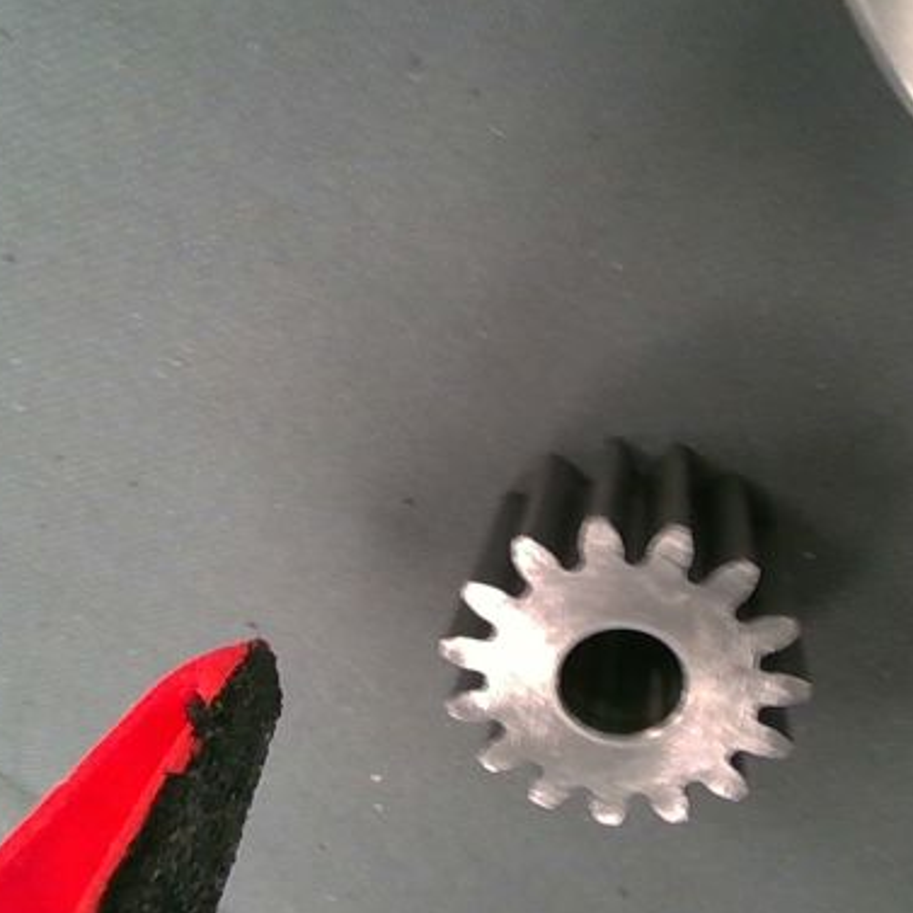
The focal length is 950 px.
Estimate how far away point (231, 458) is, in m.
0.128
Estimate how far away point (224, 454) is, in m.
0.128
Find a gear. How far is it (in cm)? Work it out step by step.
Location: (623, 679)
Endpoints: (546, 466), (681, 819)
Apparent size = √((681 - 546)² + (819 - 466)²) = 378 px
True size ≈ 4.6 cm
Distance = focal length × true size / apparent size = 950 × 4.6 / 378 = 11.6 cm
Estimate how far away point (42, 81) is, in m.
0.112
